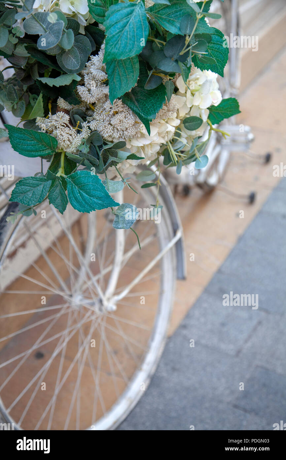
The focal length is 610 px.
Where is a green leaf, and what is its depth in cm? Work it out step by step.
Pixel: (88, 192)
Edges: (66, 177), (117, 206)
Apparent size = sqrt((117 - 66)^2 + (206 - 177)^2) = 59 px
True size ≈ 7.5 cm
Depth = focal length * true size / apparent size = 610 * 7.5 / 59 = 77.5 cm
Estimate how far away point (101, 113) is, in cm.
83.3
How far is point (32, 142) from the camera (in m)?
0.810
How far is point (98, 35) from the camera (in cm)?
82.6
